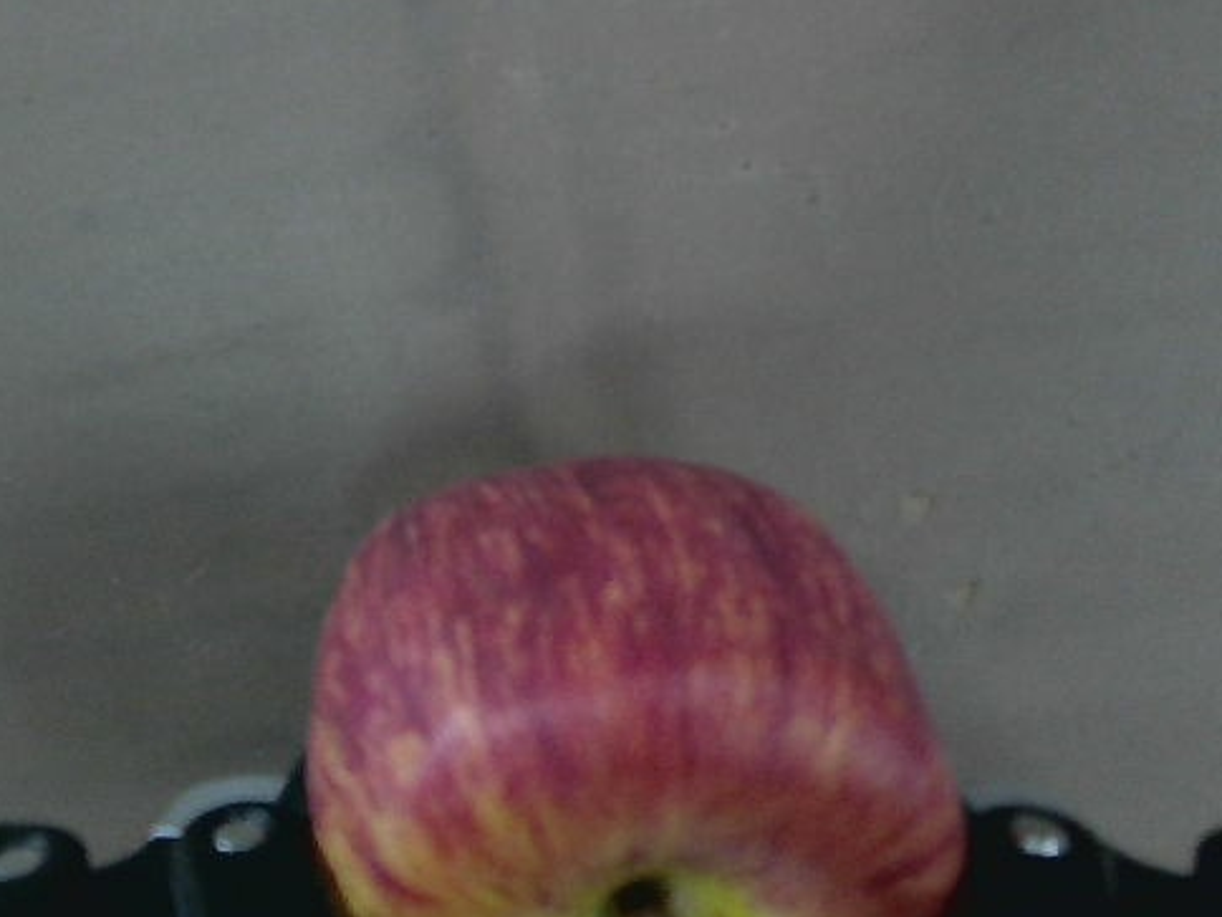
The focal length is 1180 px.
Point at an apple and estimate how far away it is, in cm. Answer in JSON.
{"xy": [619, 713], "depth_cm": 10.0}
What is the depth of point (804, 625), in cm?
10.6
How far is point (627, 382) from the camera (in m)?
0.161
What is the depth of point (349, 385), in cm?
16.3
